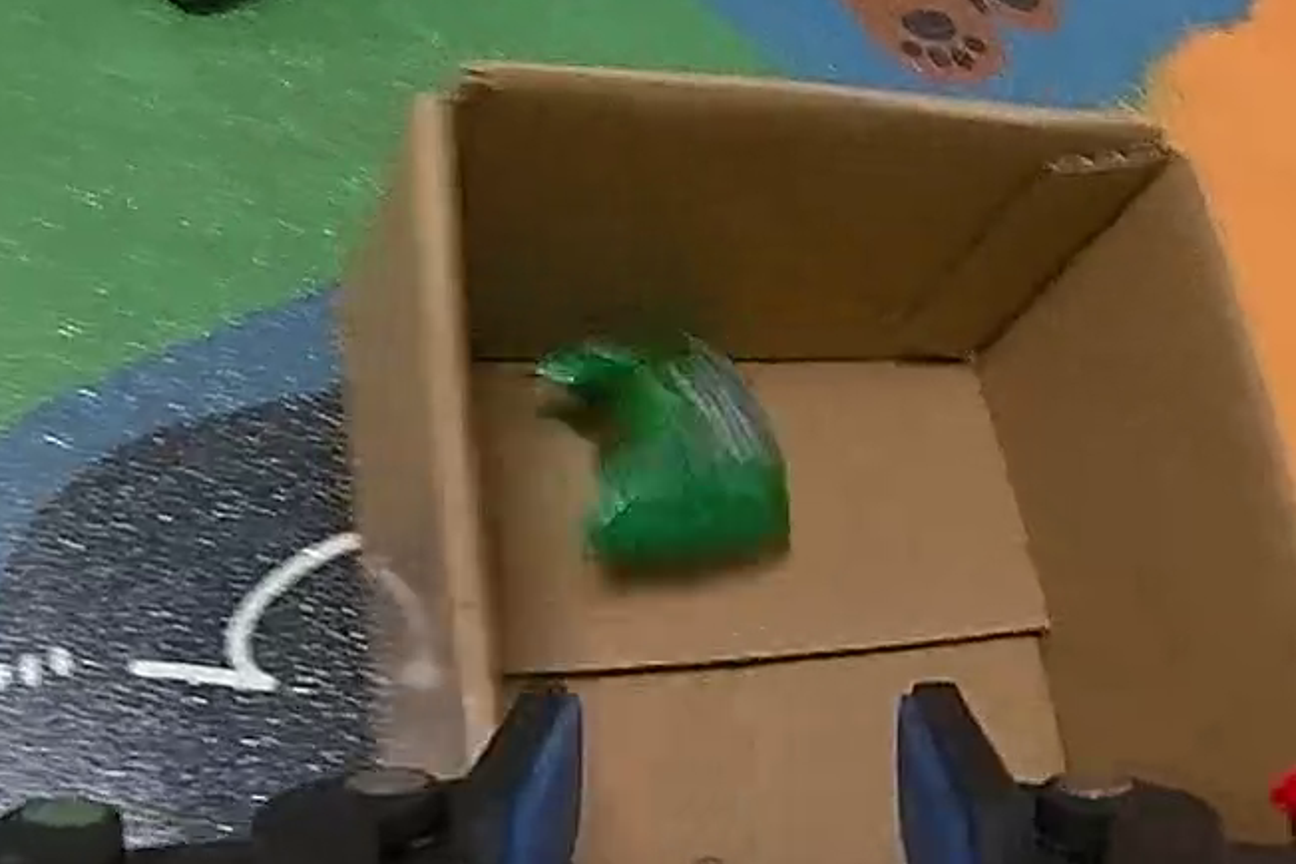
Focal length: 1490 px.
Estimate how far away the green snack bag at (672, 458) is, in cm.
30.9
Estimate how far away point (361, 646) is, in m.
0.300
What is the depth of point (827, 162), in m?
0.283
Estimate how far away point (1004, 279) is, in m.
0.336
